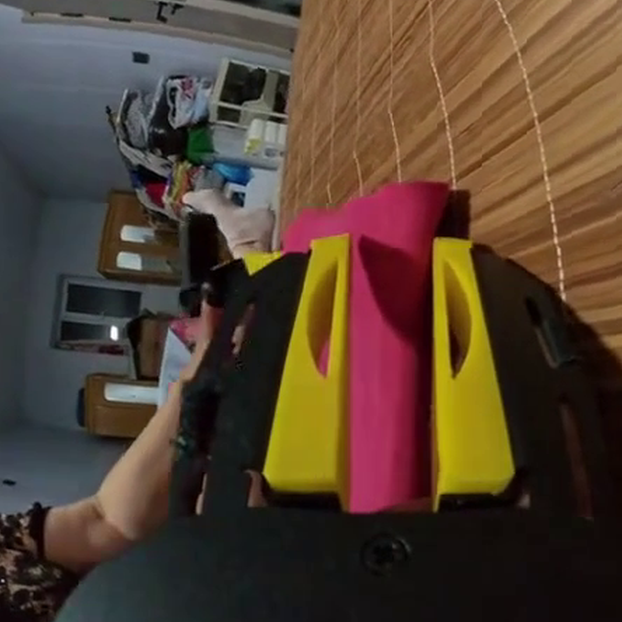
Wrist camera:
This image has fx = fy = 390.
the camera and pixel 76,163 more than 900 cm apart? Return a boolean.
False
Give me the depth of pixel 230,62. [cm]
255.3 cm
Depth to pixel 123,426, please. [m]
4.631 m
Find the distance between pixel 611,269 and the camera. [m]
0.106 m
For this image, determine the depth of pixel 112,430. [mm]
4634 mm
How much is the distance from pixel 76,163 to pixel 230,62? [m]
2.972 m
